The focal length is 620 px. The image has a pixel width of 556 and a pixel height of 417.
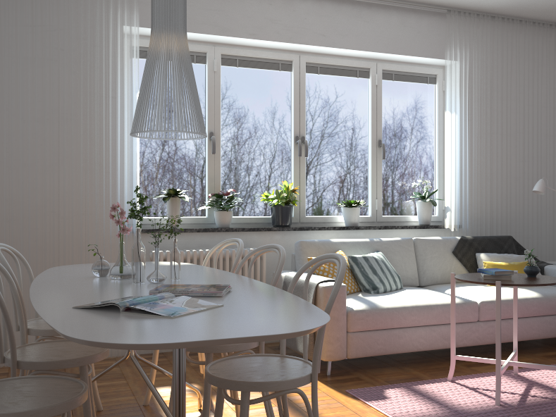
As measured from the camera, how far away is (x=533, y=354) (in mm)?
4610

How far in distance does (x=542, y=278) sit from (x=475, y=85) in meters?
2.55

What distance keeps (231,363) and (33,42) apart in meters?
3.08

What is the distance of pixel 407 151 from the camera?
5.83m

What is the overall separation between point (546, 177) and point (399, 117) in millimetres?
1572

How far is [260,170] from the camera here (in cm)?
531

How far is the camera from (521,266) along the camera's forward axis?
499 centimetres

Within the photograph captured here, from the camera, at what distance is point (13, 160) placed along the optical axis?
4314mm

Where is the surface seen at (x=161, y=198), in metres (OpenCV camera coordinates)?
(-0.93, -0.08, 5.02)

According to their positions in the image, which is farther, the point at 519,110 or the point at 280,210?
the point at 519,110

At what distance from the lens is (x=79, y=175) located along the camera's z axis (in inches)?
177

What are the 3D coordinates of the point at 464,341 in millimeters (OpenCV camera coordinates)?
(1310, 940, 4372)

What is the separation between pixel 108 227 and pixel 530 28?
4315 millimetres

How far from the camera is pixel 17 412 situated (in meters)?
1.79

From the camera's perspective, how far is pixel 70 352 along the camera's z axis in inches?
99.8

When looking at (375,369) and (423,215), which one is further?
(423,215)

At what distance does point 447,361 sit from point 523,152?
8.10 feet

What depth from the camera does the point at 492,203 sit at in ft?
19.0

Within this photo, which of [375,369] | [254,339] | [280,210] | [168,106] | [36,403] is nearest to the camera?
[254,339]

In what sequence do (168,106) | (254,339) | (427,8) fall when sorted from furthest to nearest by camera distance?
(427,8) → (168,106) → (254,339)

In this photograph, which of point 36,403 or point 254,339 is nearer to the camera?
point 254,339

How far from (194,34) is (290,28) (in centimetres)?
81

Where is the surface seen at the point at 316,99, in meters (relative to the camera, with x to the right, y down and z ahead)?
(0.34, -0.96, 5.49)
